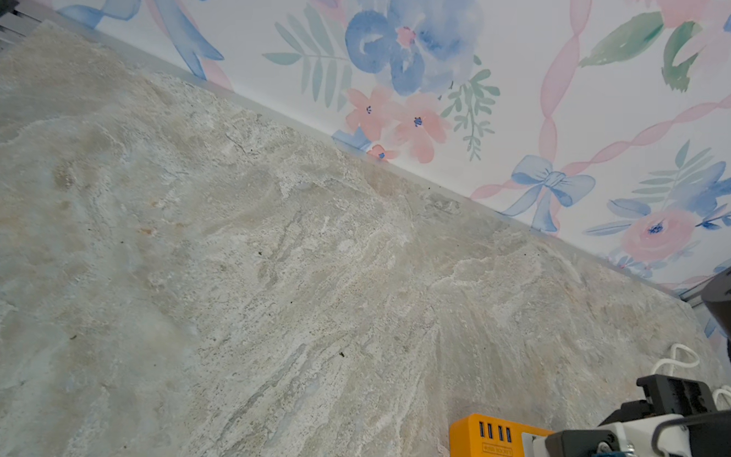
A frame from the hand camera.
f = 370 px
<question>How much distance separates the camera from point 477,431?</question>
<answer>around 30.3 cm</answer>
<question>When you look at this photo, can you tell me which of the two, point 30,163 or point 397,196, is positioned farther away from the camera that took it?</question>
<answer>point 397,196</answer>
<question>Kindly provide the distance between point 417,195 and point 534,272.</question>
<answer>around 21.1 cm</answer>
<question>Could you estimate how far point 417,195 is from the camera?</question>
<answer>around 51.6 cm</answer>
<question>Point 406,12 and point 534,272: which of them is farther from the lens?</question>
<answer>point 534,272</answer>
